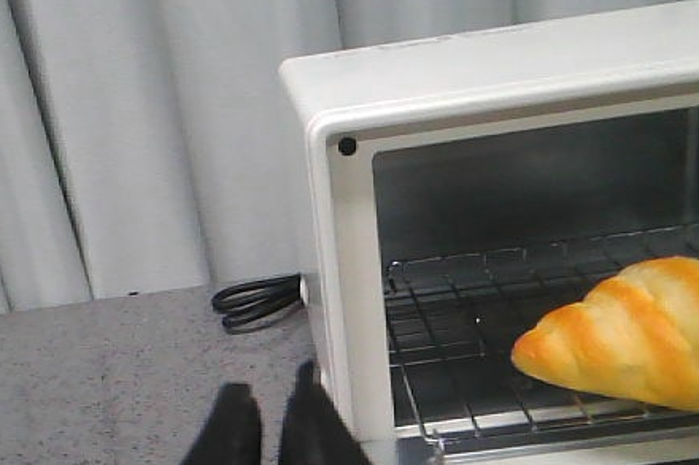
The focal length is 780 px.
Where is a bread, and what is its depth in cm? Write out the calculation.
Location: (677, 332)
Edges: (643, 400), (649, 261)
Size in the image = sqrt((649 - 643)**2 + (400 - 261)**2) = 139 px
Actual size ~ 6.0 cm
Depth = focal length * actual size / size in the image = 780 * 6.0 / 139 = 33.7 cm
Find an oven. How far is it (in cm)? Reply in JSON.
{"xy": [486, 173], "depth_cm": 50.2}
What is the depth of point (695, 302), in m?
0.31
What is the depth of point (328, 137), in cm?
32.0
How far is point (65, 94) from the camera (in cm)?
63.7
